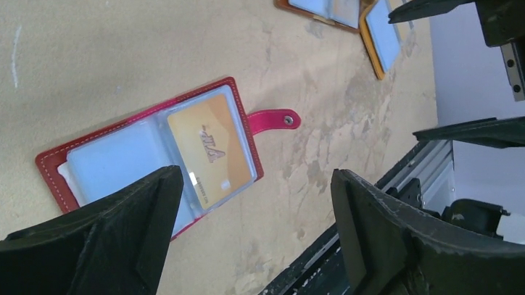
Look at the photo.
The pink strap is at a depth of 29.8 centimeters.
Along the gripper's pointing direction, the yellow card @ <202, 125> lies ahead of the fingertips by 8.8 centimeters.
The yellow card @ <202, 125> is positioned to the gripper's left.
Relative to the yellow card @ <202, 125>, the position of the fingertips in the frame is lower.
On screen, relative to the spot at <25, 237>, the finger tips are higher.
